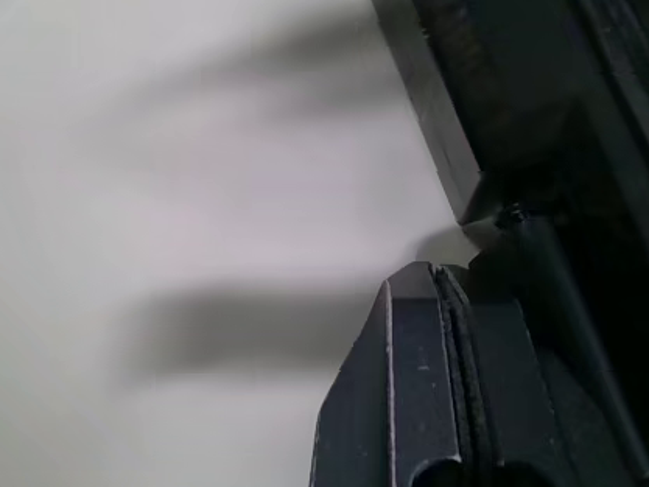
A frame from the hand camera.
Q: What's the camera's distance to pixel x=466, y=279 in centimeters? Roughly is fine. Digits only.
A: 8
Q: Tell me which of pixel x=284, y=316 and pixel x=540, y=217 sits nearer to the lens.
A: pixel x=540, y=217
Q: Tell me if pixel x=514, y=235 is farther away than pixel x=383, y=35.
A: no
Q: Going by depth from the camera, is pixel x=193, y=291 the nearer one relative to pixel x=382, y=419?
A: no
